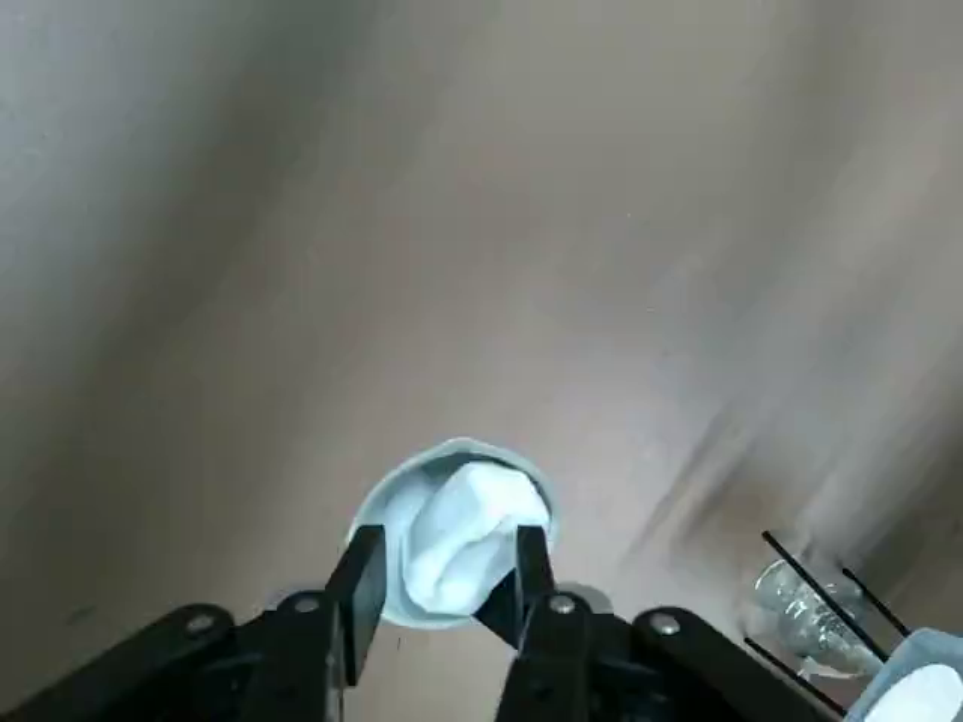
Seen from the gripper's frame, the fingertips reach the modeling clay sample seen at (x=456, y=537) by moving 0.1 centimetres right, 0.7 centimetres up and 0.2 centimetres back.
